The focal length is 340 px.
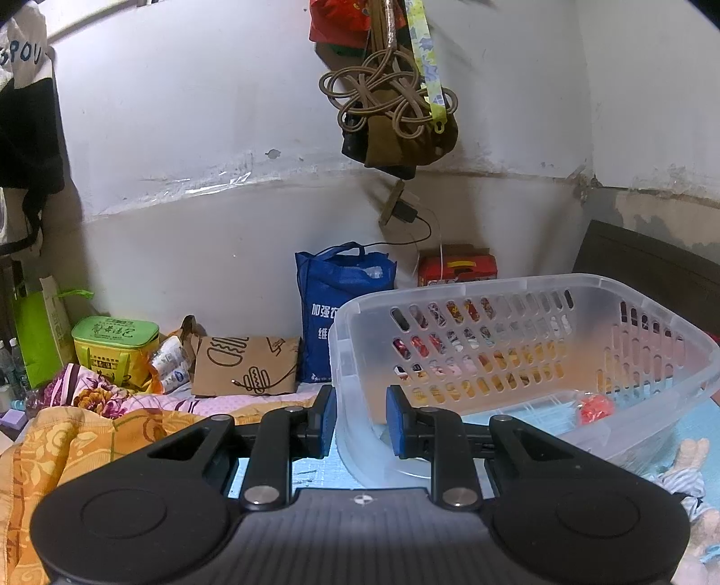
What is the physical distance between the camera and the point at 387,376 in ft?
0.906

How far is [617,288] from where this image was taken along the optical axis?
0.247m

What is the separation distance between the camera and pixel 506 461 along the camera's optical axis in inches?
2.78

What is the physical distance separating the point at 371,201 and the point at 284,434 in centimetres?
92.6

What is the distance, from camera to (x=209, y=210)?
830 millimetres

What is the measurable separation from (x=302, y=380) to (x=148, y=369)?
18.30 inches

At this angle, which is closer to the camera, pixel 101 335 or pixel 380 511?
pixel 380 511

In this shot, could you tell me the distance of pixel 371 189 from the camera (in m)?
0.916

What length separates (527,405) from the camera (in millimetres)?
291

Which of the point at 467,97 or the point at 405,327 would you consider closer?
the point at 405,327

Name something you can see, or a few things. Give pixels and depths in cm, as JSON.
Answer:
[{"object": "red box", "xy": [456, 271], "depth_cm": 102.9}, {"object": "blue bag", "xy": [319, 289], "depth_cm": 87.2}, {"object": "brown paper bag", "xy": [245, 367], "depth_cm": 93.8}, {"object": "green box", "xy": [114, 344], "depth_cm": 74.4}, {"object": "basket", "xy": [530, 342], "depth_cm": 28.9}]

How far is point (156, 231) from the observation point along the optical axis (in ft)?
2.655

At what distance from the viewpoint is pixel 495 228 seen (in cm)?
105.2

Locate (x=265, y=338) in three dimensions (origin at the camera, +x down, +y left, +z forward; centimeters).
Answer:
(5.5, 29.5, 100.3)

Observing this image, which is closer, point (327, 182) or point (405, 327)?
point (405, 327)

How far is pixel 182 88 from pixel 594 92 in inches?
58.49

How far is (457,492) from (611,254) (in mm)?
1318

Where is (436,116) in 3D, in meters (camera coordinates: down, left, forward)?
(-0.433, -0.159, 0.605)
